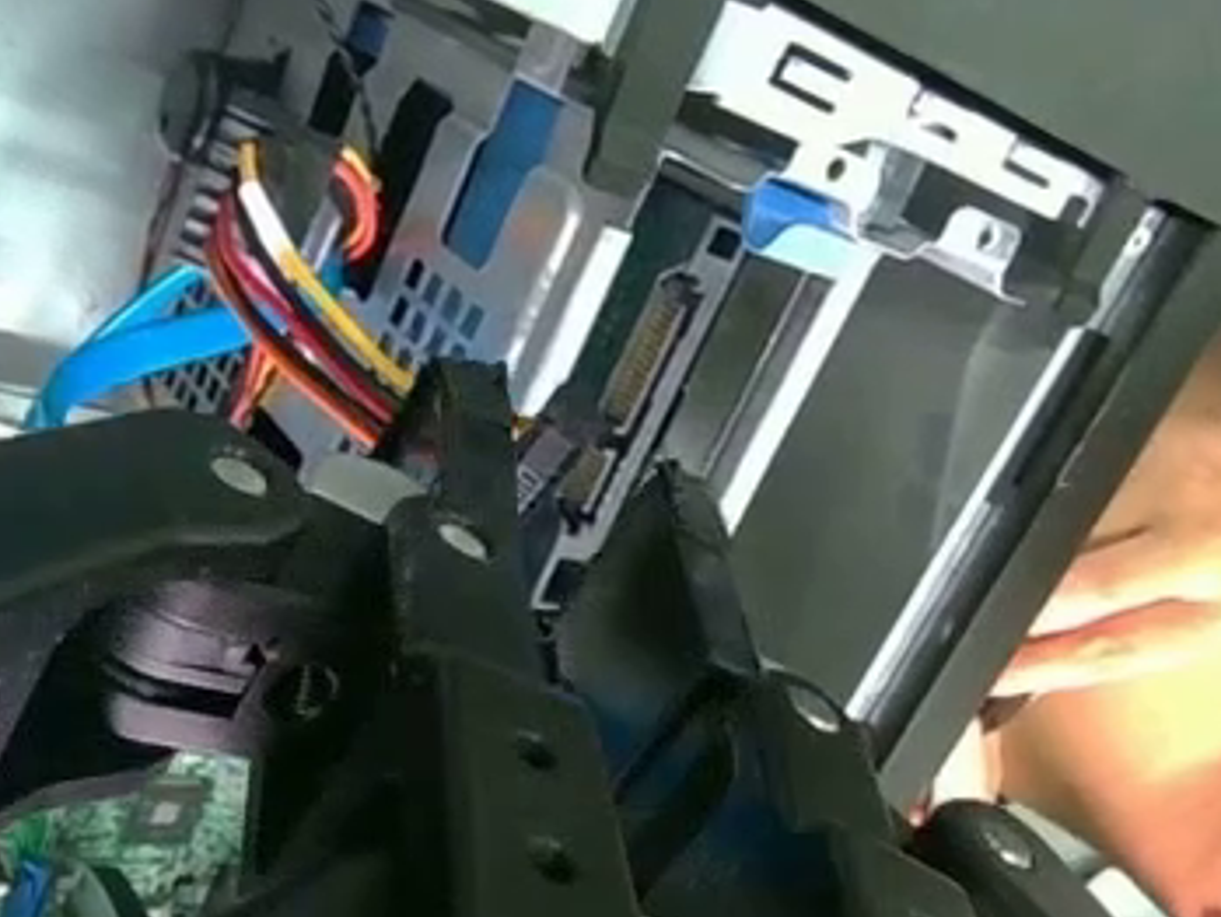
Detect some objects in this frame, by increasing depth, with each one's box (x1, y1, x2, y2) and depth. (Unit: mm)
multicolored wire bundle: [206, 144, 413, 448]; 161 mm
blue flat cable: [24, 259, 343, 430]; 197 mm

